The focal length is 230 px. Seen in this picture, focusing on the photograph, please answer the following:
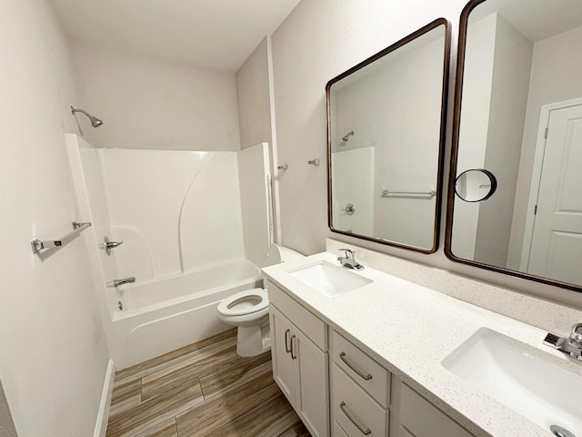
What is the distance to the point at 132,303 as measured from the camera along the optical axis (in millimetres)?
2297

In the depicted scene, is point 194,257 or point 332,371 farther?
point 194,257

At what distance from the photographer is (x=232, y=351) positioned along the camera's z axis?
6.32 ft

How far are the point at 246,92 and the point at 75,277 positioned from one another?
221 cm

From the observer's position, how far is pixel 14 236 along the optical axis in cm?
78

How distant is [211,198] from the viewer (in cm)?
271

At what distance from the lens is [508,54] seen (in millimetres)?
792

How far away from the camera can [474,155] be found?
90 centimetres

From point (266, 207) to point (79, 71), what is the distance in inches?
80.4

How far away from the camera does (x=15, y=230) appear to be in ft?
2.62

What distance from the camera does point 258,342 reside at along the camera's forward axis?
189 cm

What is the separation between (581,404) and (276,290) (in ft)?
3.57

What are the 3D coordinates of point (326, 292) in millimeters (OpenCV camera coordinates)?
(210, 445, 1397)

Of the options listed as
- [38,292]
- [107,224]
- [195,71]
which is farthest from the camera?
[195,71]

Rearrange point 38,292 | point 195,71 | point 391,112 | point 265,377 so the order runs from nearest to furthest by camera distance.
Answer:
point 38,292 < point 391,112 < point 265,377 < point 195,71

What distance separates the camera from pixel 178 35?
6.44 ft

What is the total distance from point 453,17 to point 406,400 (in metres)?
1.35

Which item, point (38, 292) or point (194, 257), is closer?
point (38, 292)

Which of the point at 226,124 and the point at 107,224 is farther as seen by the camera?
the point at 226,124

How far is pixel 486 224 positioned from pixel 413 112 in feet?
1.91

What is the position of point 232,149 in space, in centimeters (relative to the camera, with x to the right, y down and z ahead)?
(-72, -84, 286)

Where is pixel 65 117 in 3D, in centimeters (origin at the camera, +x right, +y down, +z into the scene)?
(-152, -68, 157)

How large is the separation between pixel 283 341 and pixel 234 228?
71.3 inches
